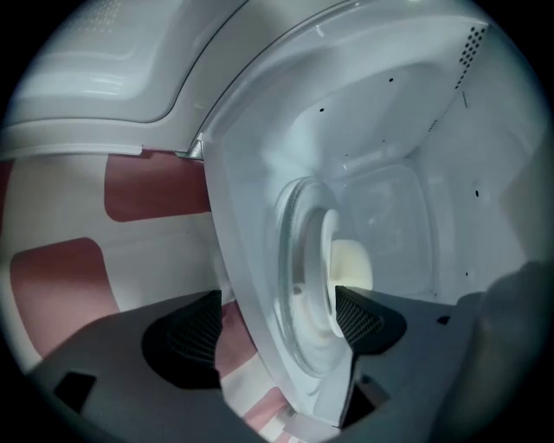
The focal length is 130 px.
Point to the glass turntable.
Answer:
(293, 285)

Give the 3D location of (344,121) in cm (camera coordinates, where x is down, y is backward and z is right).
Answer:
(-10.5, -10.5, 6.8)

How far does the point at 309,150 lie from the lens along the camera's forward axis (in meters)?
0.132

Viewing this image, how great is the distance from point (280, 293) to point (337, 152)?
192 mm

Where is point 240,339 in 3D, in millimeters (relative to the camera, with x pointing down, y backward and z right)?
(100, -89, -32)

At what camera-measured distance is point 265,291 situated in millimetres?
70

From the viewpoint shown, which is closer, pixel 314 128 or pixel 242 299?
pixel 242 299

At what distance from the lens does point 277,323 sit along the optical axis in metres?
0.068

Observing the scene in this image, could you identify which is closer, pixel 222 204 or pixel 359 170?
pixel 222 204

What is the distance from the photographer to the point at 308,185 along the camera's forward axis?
13.0 cm

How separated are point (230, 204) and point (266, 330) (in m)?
0.078

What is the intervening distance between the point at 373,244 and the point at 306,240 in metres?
0.211

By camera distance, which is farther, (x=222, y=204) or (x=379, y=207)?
(x=379, y=207)

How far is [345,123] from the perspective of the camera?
108 millimetres

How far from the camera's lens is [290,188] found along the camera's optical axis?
0.361 ft

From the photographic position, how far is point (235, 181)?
0.233ft

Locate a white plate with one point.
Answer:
(328,234)

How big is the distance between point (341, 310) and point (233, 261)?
0.256ft

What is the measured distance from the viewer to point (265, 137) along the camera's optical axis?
0.080m
